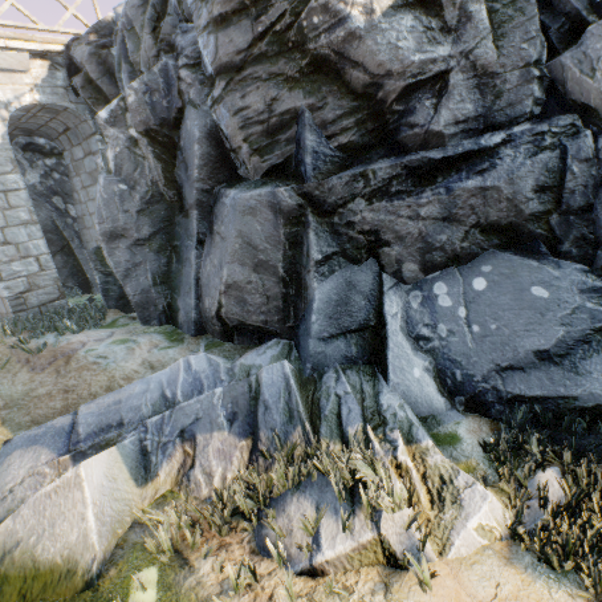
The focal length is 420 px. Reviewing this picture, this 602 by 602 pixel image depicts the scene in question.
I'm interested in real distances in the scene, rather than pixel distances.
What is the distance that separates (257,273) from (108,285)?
565 centimetres

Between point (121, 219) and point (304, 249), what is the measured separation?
174 inches

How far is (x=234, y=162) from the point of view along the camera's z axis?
7.37m

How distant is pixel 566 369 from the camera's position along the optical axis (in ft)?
14.8

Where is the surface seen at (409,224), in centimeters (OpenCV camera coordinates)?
(155, -109, 583)

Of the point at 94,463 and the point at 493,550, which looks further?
the point at 94,463

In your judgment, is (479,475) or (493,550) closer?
(493,550)

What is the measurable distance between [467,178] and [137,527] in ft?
17.7

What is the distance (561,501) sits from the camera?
359 cm

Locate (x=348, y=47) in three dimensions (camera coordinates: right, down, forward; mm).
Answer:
(659, -3460, 5590)

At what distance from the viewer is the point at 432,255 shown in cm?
586

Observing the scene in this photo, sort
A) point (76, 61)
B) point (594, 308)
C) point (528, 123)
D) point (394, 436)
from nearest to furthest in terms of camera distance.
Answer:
point (394, 436), point (594, 308), point (528, 123), point (76, 61)

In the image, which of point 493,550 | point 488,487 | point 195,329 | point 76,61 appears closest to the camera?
point 493,550

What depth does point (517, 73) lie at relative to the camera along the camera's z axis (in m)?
5.20

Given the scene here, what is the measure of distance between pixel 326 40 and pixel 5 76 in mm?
8222

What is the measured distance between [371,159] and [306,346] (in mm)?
2890

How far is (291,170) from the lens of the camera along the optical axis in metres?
6.59

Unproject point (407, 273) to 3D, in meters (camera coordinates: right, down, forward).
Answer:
(1.59, -0.41, 6.08)

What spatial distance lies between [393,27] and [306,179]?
7.53 feet

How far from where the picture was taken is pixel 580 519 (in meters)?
3.30

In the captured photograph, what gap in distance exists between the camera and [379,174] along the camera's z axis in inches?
227

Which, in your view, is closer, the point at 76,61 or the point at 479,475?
the point at 479,475

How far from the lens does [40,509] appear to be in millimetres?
4289
